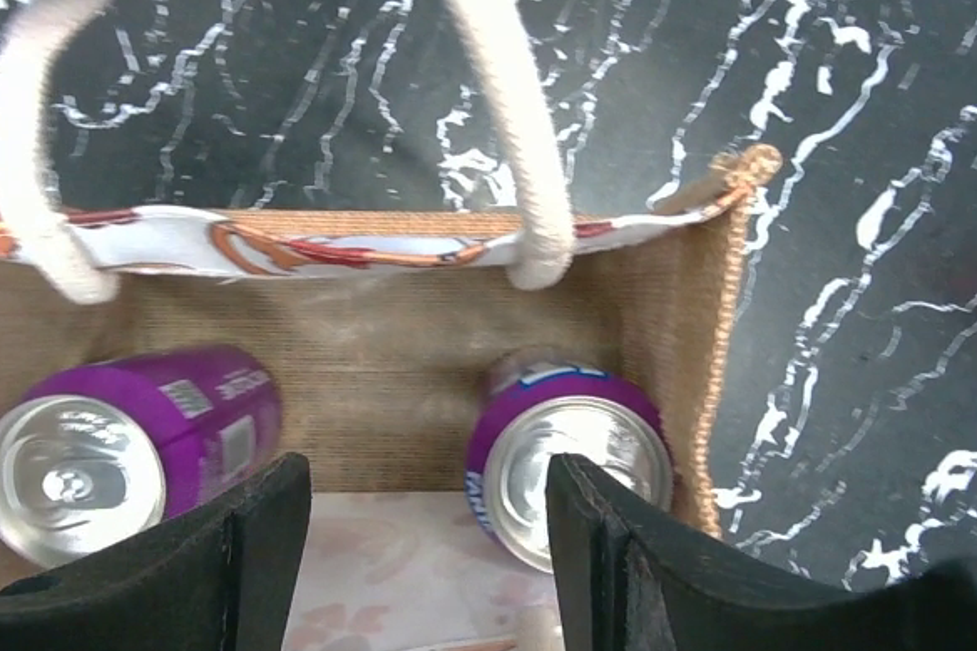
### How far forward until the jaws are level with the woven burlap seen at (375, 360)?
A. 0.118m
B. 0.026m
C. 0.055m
A

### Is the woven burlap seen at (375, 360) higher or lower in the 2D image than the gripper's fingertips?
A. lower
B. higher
B

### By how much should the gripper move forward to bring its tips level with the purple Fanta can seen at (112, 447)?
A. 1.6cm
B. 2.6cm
B

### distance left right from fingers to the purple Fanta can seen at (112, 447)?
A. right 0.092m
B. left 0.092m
B

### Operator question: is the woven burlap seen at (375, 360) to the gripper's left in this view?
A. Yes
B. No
A

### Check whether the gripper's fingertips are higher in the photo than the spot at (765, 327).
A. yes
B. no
B

